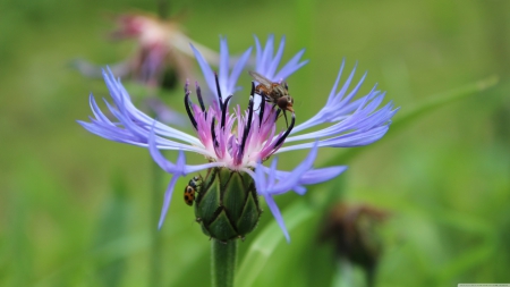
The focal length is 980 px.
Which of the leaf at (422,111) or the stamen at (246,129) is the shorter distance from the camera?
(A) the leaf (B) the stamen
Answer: (B) the stamen
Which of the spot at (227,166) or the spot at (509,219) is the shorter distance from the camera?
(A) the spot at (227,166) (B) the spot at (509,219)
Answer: (A) the spot at (227,166)
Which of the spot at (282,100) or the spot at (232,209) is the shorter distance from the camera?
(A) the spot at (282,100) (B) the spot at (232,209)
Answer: (B) the spot at (232,209)
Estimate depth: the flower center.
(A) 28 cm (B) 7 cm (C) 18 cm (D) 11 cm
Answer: (C) 18 cm
